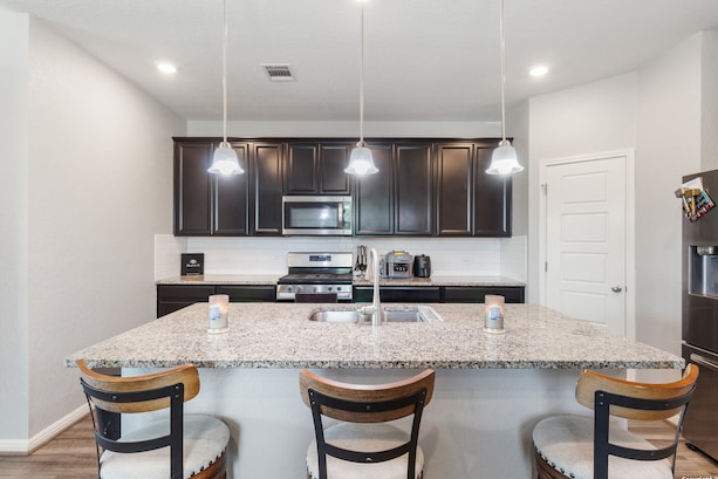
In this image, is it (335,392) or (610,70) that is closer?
(335,392)

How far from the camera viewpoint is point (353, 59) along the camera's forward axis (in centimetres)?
268

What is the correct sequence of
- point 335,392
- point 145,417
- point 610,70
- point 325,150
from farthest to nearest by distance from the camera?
point 325,150, point 610,70, point 145,417, point 335,392

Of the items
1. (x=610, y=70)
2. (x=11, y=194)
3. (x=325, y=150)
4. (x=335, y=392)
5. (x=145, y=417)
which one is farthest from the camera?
(x=325, y=150)

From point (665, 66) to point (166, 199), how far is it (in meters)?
4.48

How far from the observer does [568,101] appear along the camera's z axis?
125 inches

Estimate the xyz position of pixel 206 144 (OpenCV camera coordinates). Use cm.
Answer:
(-164, -102, 377)

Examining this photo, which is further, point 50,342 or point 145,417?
point 50,342

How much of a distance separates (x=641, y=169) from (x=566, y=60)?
106cm

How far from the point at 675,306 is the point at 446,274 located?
6.39 feet

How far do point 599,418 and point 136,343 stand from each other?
1691mm

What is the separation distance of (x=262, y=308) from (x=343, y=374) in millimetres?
821

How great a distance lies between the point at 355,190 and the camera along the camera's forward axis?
372cm

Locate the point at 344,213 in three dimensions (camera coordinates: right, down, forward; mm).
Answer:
(-151, -271, 3699)

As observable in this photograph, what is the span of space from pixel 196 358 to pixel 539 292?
3022 mm

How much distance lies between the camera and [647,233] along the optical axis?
2.75 meters

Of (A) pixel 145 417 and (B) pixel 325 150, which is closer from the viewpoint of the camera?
(A) pixel 145 417

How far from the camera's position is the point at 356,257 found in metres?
3.98

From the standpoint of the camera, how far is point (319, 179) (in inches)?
147

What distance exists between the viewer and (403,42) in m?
2.46

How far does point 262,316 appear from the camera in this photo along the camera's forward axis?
191 centimetres

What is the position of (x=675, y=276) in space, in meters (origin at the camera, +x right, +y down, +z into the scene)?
(2.25, 0.27, 2.52)

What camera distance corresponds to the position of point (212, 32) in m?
2.34
